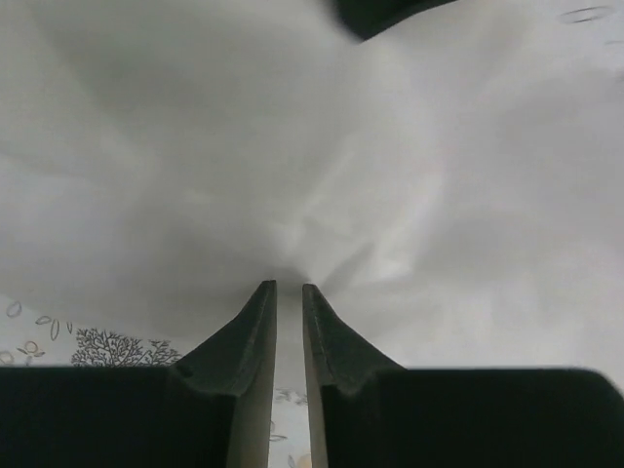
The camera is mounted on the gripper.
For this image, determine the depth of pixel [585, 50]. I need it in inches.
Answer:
It's about 5.6in away.
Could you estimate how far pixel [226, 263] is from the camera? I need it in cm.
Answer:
It's roughly 16.3cm from the lens.
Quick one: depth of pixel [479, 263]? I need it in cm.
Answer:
Approximately 16.3cm.
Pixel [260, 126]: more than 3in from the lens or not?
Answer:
Yes.
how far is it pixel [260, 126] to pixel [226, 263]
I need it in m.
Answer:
My estimate is 0.054m.
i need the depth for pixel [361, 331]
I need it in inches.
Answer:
Estimated at 6.7in.
